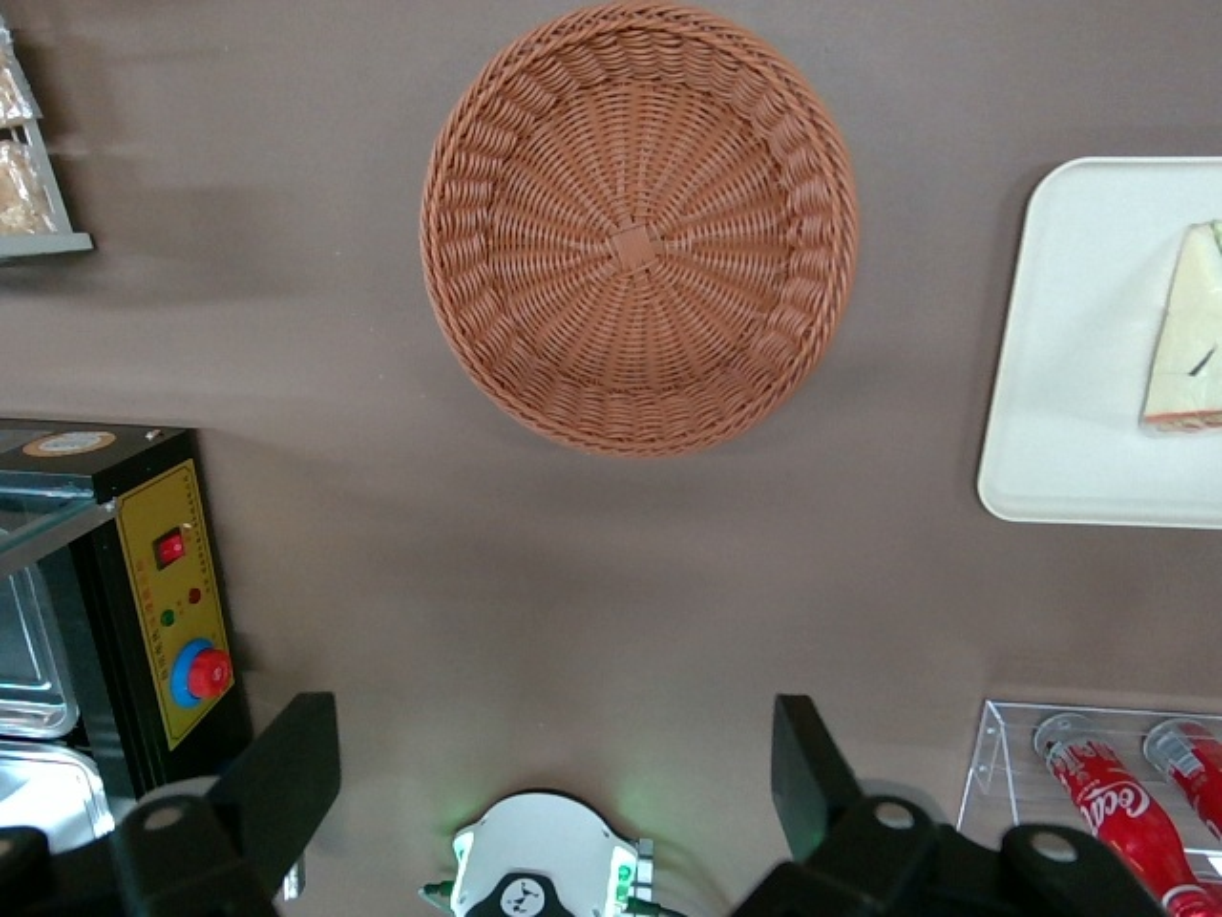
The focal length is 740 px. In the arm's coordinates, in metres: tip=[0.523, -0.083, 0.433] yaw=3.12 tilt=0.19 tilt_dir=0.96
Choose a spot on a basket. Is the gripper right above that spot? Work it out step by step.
Basket: pixel (640, 226)
Going straight down, the gripper lands at: (657, 358)
Error right in the picture ≈ -0.013 m
Error up in the picture ≈ 0.096 m
Picture right, in the arm's axes = (cos(yaw), sin(yaw)) = (cos(3.12), sin(3.12)) = (-1.000, 0.022)
Picture up, in the arm's axes = (-sin(yaw), cos(yaw)) = (-0.022, -1.000)
Move = error right · picture right + error up · picture up = -0.013 · (-1.000, 0.022) + 0.096 · (-0.022, -1.000) = (0.011, -0.096) m
Target = tip + move = (0.523, -0.083) + (0.011, -0.096) = (0.534, -0.179) m
Distance to move = √(0.011² + (-0.096)²) = 0.097 m
Lined up (within 0.02 m)? 0.097 ≥ 0.02, so no
